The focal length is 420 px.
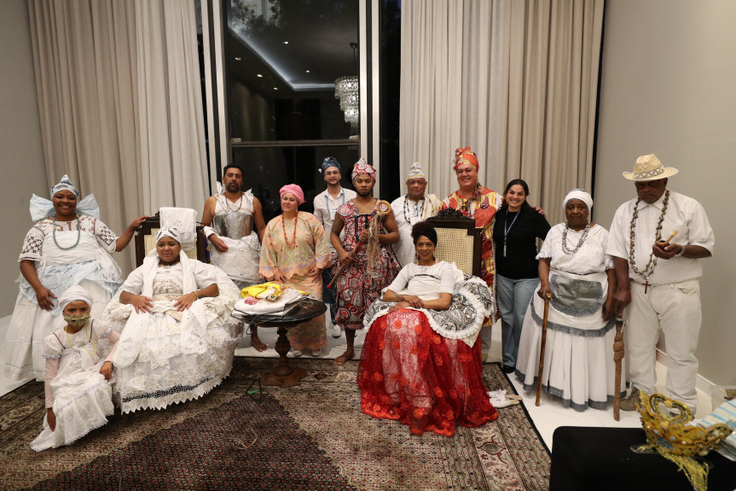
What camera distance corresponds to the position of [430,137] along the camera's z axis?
15.7ft

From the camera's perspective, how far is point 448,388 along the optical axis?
2652 mm

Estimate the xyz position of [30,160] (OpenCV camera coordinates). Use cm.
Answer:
(-404, -102, 500)

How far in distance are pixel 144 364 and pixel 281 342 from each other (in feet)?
3.17

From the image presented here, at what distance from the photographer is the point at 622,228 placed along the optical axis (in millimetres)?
2719

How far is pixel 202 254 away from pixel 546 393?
9.90 feet

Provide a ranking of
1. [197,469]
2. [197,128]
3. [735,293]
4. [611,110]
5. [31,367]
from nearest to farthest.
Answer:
1. [197,469]
2. [735,293]
3. [31,367]
4. [611,110]
5. [197,128]

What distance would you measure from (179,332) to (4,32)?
4507 millimetres

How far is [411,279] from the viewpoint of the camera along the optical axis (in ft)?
10.2

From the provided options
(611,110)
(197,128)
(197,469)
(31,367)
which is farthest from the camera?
(197,128)

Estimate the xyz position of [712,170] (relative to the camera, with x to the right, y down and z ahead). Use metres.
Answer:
(2.42, -0.53, 2.94)

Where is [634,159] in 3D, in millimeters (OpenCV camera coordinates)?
(2448, -793, 3842)

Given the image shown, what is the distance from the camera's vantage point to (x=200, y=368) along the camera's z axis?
9.51 ft

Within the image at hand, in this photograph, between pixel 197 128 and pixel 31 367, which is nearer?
pixel 31 367

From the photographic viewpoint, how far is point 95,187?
5.15 metres

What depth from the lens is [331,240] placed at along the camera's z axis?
3594 mm

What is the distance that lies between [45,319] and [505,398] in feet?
11.8

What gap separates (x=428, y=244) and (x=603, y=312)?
4.11 feet

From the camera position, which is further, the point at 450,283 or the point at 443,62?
the point at 443,62

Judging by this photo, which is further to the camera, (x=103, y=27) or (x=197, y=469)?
(x=103, y=27)

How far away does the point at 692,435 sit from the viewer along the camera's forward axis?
4.60ft

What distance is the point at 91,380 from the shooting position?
2561 millimetres

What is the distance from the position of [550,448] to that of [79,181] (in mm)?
5746
